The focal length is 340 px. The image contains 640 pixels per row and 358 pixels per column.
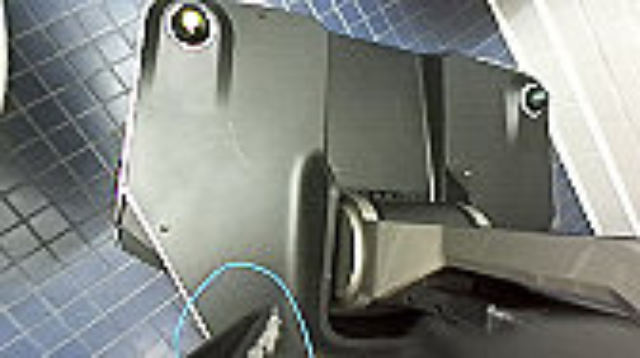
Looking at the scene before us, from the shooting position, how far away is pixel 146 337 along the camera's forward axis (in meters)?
0.639

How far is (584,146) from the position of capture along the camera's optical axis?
37.68 inches

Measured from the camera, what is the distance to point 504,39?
0.926 m

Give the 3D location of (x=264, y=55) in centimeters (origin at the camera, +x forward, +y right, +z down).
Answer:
(42.2, -6.2, -16.5)

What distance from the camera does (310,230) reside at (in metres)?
0.394

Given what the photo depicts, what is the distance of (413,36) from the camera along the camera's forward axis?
0.827 metres

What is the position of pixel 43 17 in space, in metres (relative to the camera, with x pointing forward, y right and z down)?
(0.582, -0.465, -0.294)

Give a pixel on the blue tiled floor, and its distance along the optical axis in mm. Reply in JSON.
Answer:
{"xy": [59, 238], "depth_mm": 595}

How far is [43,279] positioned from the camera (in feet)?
1.932

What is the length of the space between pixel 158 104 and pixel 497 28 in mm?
922

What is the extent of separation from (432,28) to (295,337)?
79.2cm

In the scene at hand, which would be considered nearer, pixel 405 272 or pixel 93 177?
pixel 405 272

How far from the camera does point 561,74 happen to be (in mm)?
919

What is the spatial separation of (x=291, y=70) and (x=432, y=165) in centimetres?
24.9

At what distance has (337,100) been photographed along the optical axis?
48.9 centimetres

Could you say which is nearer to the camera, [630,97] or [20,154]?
[20,154]

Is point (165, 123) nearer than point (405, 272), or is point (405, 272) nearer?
point (405, 272)

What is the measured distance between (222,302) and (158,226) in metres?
0.106
